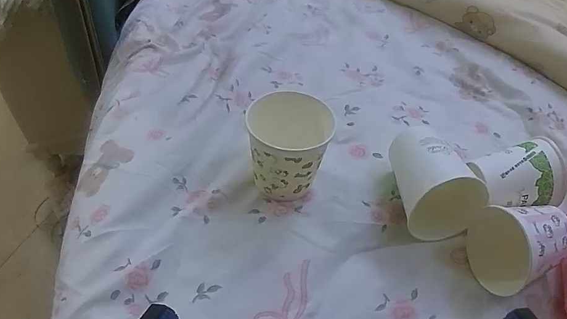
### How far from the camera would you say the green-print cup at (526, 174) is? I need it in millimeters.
290 mm

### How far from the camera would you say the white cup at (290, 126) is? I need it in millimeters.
283 mm

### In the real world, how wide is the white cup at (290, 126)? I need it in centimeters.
6.0 cm

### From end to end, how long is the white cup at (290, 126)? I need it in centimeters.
8.8 cm

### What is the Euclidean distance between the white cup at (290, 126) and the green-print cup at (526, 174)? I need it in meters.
0.197 m

